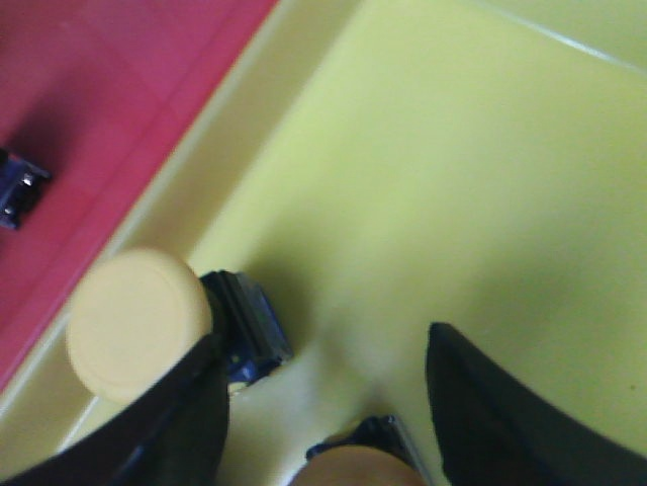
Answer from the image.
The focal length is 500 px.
Let me know the depth of the spot at pixel <39, 51>.
A. 11.3 cm B. 16.9 cm C. 7.5 cm D. 25.3 cm
=> D
is the camera less than 12 cm away from the spot at pixel <430, 147>
A. No B. Yes
=> A
Is the spot at pixel <157, 236> less than 8.5 cm out from the lens?
A. Yes B. No
=> B
What is the distance between the camera and the spot at pixel <105, 381>?
A. 21.0 cm B. 12.2 cm
=> B
Checking: how far is the spot at pixel <519, 206> from my camera right now?
A. 18.7 cm B. 1.9 cm C. 8.7 cm D. 4.0 cm
=> A
